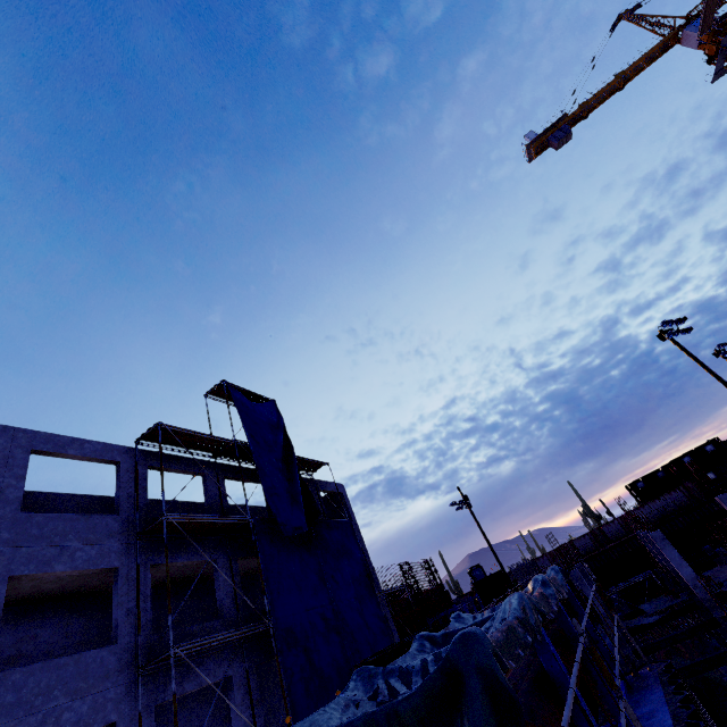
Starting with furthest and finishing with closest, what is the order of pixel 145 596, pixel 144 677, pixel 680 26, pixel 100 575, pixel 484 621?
pixel 680 26 > pixel 100 575 > pixel 145 596 > pixel 144 677 > pixel 484 621

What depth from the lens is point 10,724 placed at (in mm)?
8500

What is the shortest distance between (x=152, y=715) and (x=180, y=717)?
551 cm

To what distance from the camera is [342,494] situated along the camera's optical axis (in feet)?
88.6

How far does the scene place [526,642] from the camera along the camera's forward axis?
3139 millimetres

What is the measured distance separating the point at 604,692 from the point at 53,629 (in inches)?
684

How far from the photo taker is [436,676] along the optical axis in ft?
8.03

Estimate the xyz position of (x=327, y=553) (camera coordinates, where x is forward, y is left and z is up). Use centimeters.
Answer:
(1864, 183, -976)

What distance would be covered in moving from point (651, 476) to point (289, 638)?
55811mm

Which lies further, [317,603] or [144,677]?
[317,603]

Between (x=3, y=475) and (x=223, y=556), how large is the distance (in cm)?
832

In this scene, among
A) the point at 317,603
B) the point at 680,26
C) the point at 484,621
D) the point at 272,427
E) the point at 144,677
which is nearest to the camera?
the point at 484,621

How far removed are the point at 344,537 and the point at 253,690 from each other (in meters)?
8.10

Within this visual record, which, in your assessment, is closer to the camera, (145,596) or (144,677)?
(144,677)

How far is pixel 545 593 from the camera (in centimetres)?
494

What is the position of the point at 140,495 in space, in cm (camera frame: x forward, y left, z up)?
(1434, 881, -522)

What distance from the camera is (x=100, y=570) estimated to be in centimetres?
1191

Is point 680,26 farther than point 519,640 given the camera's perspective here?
Yes

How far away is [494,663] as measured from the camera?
7.49 feet

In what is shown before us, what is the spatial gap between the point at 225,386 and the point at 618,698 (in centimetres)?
2055

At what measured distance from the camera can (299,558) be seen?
16781 mm

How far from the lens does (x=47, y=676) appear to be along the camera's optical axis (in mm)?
9422

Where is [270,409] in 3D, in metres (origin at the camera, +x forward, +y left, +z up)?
(22.12, 5.63, -2.80)
